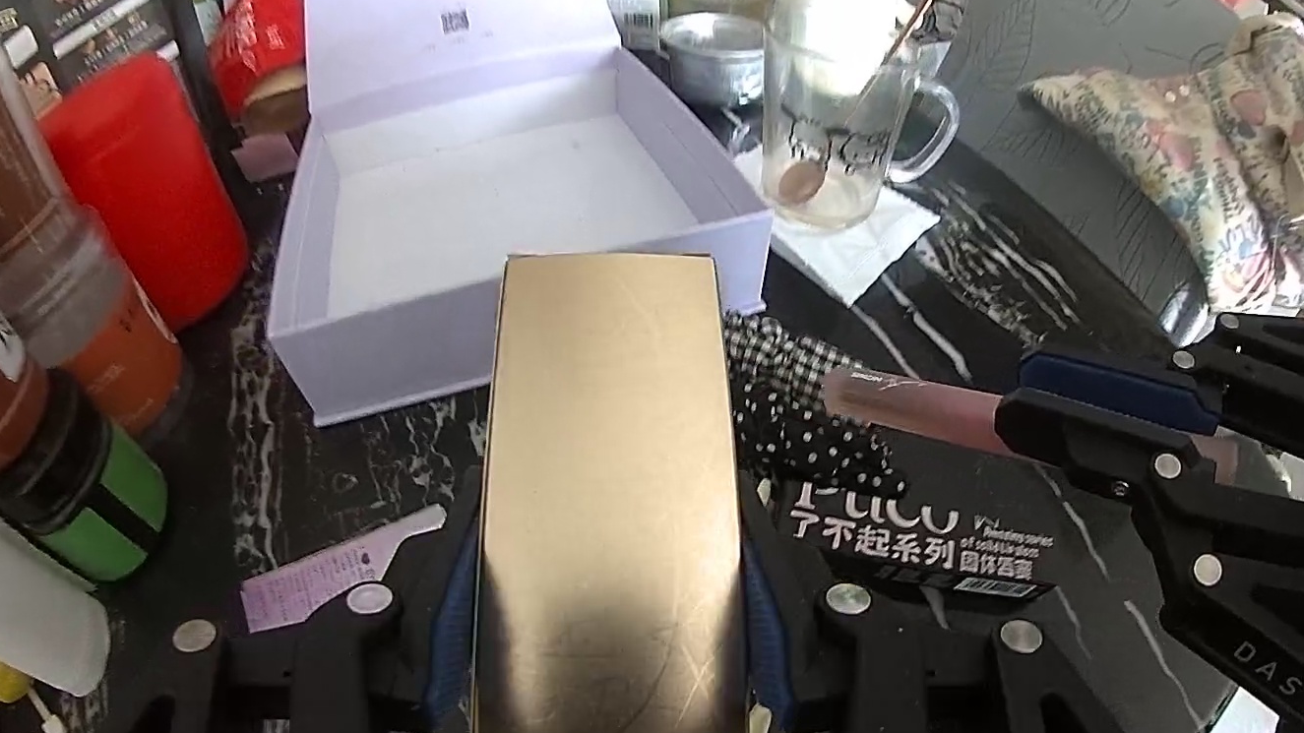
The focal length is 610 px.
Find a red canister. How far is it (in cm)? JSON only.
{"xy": [143, 193], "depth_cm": 24.5}
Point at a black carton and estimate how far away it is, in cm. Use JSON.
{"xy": [910, 527], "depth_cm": 18.7}
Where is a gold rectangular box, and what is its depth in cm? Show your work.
Pixel: (612, 508)
Edge pixels: (483, 518), (737, 518)
Size in the image = 737 - 483 = 254 px
True size ≈ 4.3 cm
Distance from the camera = focal length × true size / size in the image = 610 × 4.3 / 254 = 10.3 cm
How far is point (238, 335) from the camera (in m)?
0.300
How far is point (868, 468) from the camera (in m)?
0.205
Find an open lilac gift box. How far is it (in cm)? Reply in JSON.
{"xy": [427, 351], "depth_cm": 24.5}
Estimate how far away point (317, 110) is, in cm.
35.9
